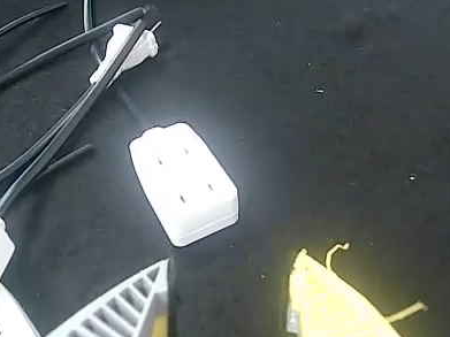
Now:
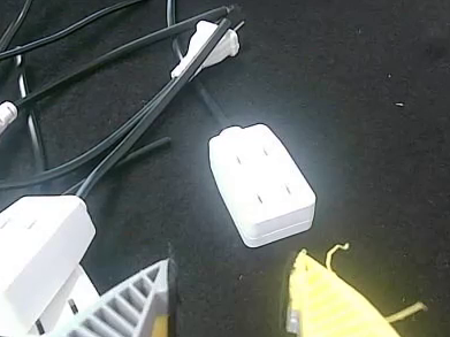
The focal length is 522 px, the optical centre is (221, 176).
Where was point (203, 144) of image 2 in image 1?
[125, 148]
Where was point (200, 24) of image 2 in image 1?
[117, 27]
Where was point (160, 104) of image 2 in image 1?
[79, 111]
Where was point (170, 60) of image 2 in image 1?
[89, 66]
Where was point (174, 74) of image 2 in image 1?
[93, 79]
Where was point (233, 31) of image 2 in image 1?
[149, 32]
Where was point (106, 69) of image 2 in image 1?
[23, 80]
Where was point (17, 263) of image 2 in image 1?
out of view
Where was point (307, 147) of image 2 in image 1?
[232, 142]
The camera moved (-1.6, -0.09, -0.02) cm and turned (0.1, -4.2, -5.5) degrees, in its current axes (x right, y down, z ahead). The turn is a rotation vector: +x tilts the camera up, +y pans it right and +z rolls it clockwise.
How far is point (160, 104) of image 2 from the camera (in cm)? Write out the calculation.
Same point in image 1: (79, 111)
Lens distortion: small
With the camera's turn undone = (79, 111) rotated by (-0.1, 4.2, 5.5) degrees = (126, 102)
Shift in x = 126 − 160 = -34 px
Pixels from centre = 126 − 221 = -95 px
Depth = (focal length × move right − pixels from centre × move ahead) ÷ shift = (522 × (-1.6) − (-95) × (-0.02)) ÷ (-34) = (-835.2 − 1.9) ÷ (-34) = -837.1 ÷ (-34) = 24.6 cm
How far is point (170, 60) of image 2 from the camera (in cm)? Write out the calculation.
Same point in image 1: (89, 66)
Lens distortion: small
With the camera's turn undone = (89, 66) rotated by (-0.1, 4.2, 5.5) degrees = (140, 58)
Shift in x = 140 − 170 = -30 px
Pixels from centre = 140 − 221 = -81 px
Depth = (focal length × move right − pixels from centre × move ahead) ÷ shift = (522 × (-1.6) − (-81) × (-0.02)) ÷ (-30) = (-835.2 − 1.62) ÷ (-30) = -836.82 ÷ (-30) = 27.9 cm
